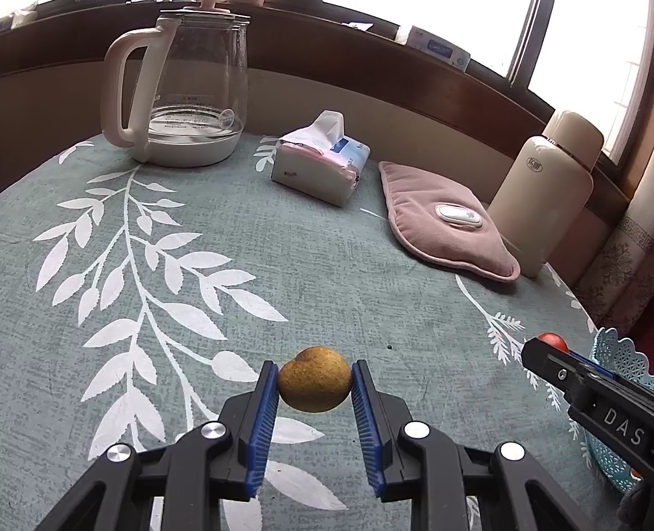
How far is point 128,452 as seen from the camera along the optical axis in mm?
56

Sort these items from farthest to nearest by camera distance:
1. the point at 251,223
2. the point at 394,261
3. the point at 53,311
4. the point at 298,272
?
the point at 394,261 → the point at 251,223 → the point at 298,272 → the point at 53,311

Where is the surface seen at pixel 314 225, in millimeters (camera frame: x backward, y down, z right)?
(-296, -37, -11)

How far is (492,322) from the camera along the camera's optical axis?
275 millimetres

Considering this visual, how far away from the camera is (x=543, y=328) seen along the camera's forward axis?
30.3cm

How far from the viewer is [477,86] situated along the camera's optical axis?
0.49 meters

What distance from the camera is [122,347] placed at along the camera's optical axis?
0.15m

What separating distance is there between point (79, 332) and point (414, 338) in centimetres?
23.1

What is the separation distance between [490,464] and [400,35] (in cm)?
64.4

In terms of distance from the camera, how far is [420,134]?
1.822 feet

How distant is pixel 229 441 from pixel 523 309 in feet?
1.16

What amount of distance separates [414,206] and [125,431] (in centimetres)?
34.7

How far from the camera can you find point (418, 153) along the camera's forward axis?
57.6 cm

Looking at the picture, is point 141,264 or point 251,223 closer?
point 141,264

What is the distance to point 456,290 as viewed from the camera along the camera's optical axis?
293 mm

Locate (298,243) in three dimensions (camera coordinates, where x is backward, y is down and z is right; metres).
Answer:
(-0.271, -0.019, -0.024)

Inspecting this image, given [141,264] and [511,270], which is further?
[511,270]
